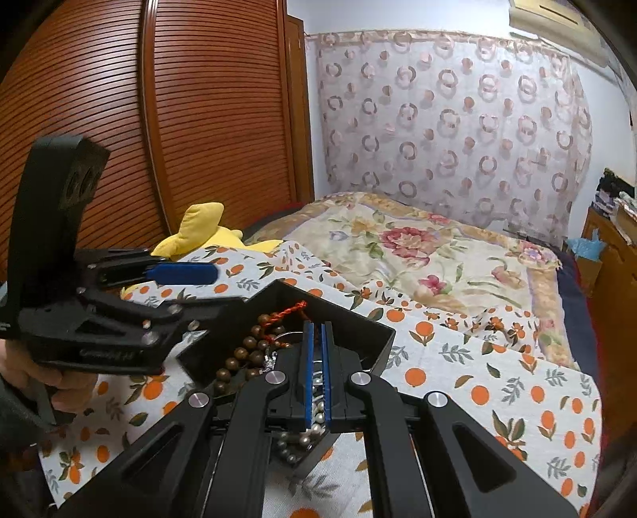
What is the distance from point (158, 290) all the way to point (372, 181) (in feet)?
6.45

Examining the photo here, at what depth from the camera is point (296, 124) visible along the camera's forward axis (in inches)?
45.41

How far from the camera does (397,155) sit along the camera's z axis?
1.74 metres

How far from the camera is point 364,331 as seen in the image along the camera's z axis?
0.641 ft

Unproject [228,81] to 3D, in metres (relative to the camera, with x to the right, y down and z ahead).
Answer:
(-0.360, -0.763, 0.732)

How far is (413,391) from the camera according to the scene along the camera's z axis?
0.615 ft

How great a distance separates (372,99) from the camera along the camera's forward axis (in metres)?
1.59

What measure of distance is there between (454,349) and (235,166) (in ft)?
3.31

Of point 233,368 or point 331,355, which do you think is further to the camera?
point 233,368

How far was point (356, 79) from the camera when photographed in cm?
155.2

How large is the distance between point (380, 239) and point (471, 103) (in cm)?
135.8

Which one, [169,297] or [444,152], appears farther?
[444,152]

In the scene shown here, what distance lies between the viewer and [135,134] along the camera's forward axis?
21.99 inches

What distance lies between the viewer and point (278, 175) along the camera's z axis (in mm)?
1168

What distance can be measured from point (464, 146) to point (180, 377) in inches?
78.19

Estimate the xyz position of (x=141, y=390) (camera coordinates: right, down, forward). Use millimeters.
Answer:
(-187, 130, 188)

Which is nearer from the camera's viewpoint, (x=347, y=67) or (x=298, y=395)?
(x=298, y=395)

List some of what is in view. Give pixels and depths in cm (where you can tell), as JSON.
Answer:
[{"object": "wooden beads", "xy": [239, 356], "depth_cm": 21.3}, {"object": "box", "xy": [382, 339]}]
